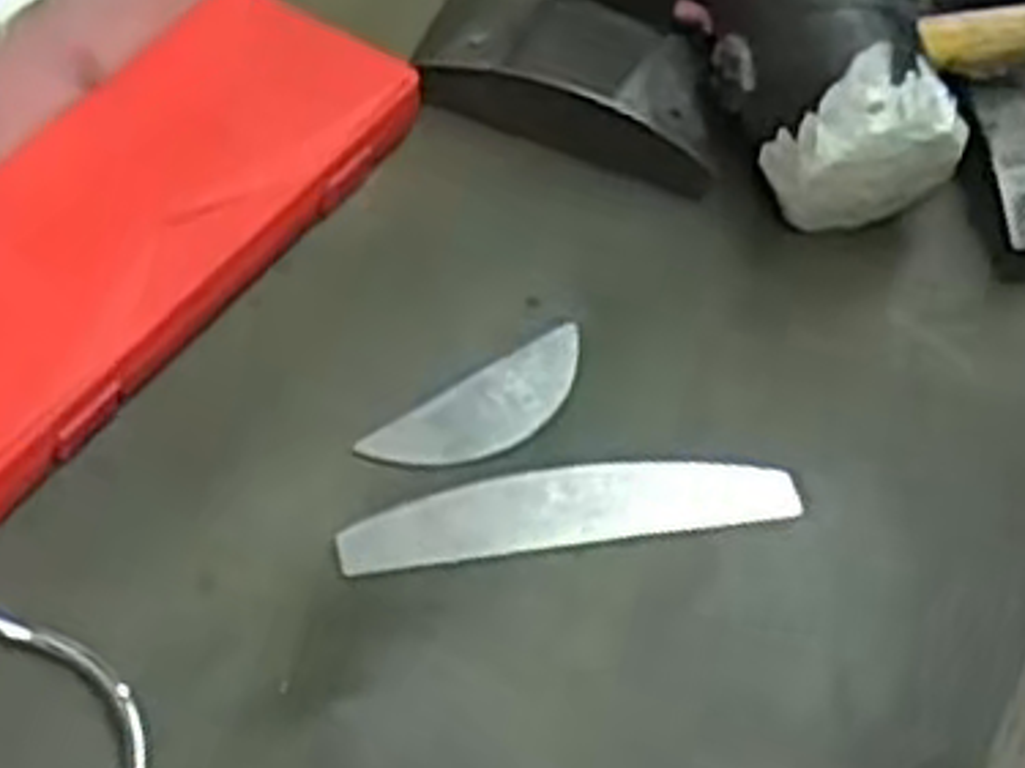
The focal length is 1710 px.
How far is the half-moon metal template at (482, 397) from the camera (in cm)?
60.4
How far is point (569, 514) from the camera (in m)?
0.574
